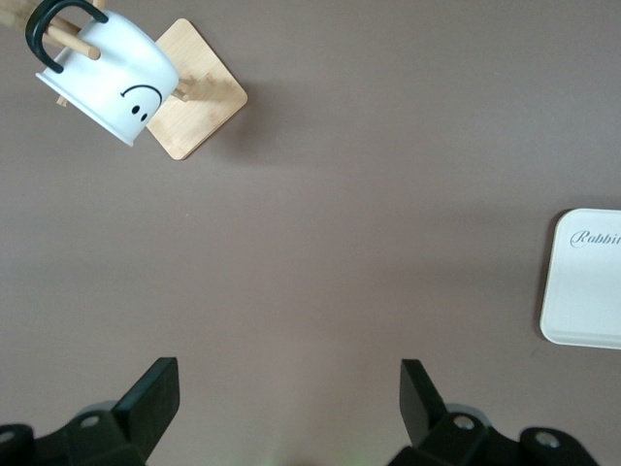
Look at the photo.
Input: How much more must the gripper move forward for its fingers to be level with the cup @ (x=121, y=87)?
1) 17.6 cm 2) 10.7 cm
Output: 1)
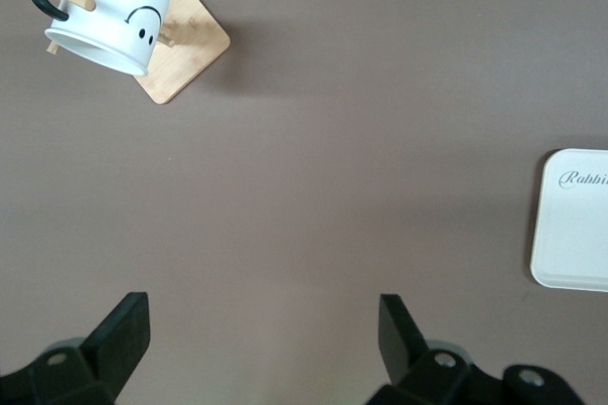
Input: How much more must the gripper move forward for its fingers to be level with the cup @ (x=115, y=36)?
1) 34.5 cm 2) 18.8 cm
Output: 2)
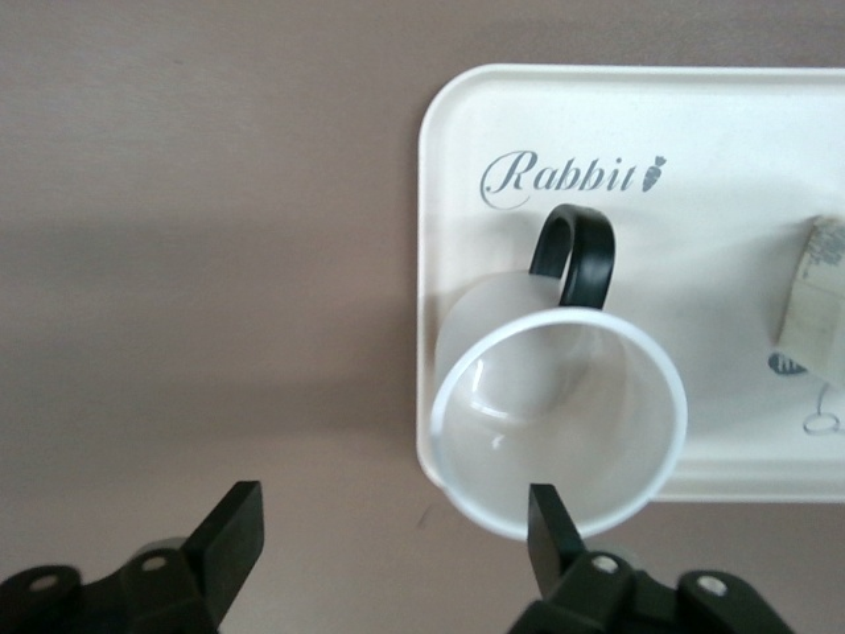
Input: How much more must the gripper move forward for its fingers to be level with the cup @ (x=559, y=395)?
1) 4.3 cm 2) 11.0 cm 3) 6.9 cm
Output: 2)
